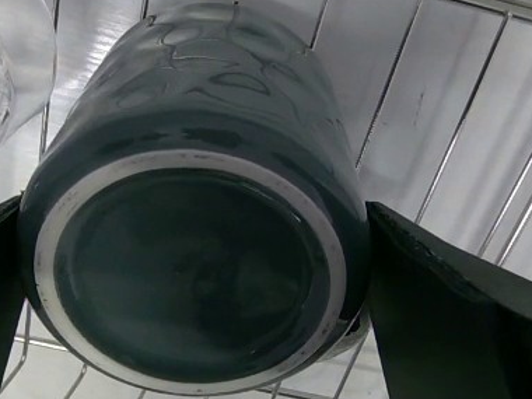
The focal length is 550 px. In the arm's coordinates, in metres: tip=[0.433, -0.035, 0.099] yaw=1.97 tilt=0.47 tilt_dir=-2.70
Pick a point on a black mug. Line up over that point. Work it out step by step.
Black mug: pixel (195, 219)
Going straight down, the gripper lands at: (197, 210)
Gap right in the image ≈ 0.002 m
Gap up in the image ≈ 0.018 m
Image right, in the arm's axes = (cos(yaw), sin(yaw)) = (cos(1.97), sin(1.97)) = (-0.389, 0.921)
Image up, in the arm's axes = (-sin(yaw), cos(yaw)) = (-0.921, -0.389)
Move = gap right × image right + gap up × image up = 0.002 × (-0.389, 0.921) + 0.018 × (-0.921, -0.389) = (-0.017, -0.005) m
Target = tip + move = (0.433, -0.035) + (-0.017, -0.005) = (0.416, -0.040) m
Length of the move = √((-0.017)² + (-0.005)²) = 0.018 m
Lined up before moving (within 0.02 m)? 0.018 < 0.02, so yes
